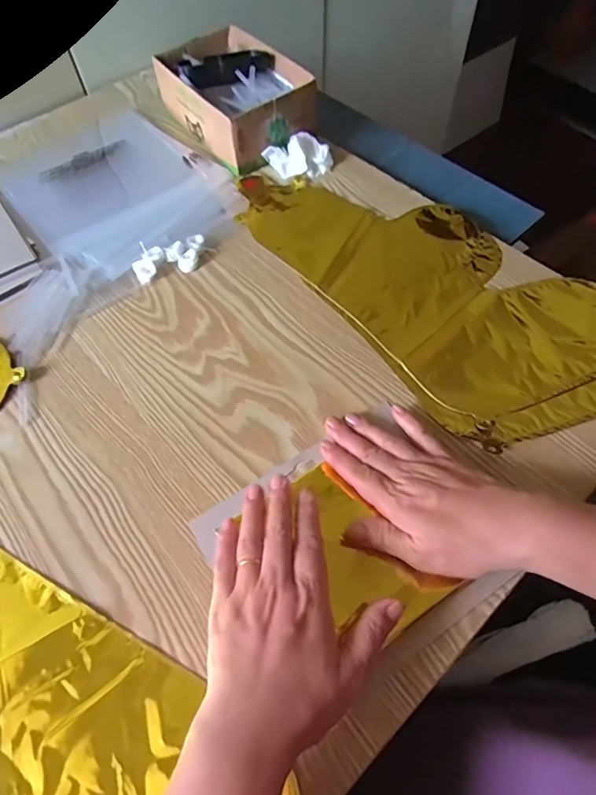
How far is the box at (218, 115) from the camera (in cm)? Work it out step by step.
Edge pixels: (183, 44), (262, 166)
True size ≈ 18.3 cm
Size in the image = √((262 - 183)² + (166 - 44)²) = 145 px
Focal length ≈ 480 px
Distance from the camera = focal length × true size / size in the image = 480 × 18.3 / 145 = 60.6 cm
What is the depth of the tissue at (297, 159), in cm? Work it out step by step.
Edge pixels: (261, 155), (331, 155)
True size ≈ 8.3 cm
Size in the image = 331 - 261 = 70 px
Distance from the camera = focal length × true size / size in the image = 480 × 8.3 / 70 = 56.9 cm
